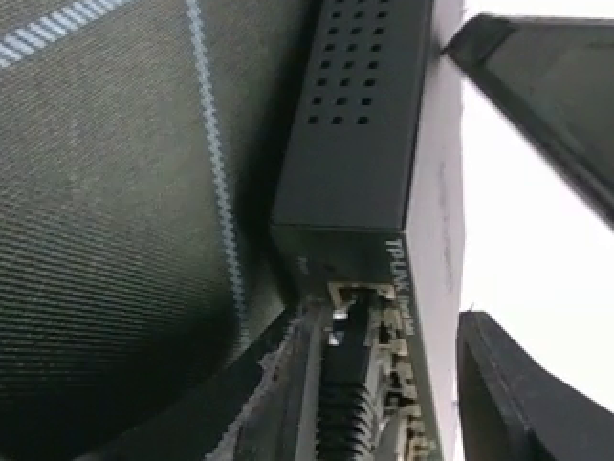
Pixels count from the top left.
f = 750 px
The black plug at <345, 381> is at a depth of 14 cm.
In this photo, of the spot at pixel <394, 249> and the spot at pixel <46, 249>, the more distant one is the spot at pixel <394, 249>.
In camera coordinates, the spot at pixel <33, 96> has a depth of 8 cm.
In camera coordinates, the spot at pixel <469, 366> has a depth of 12 cm.
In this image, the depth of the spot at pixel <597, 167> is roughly 15 cm.
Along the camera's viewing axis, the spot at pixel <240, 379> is 10 cm out.
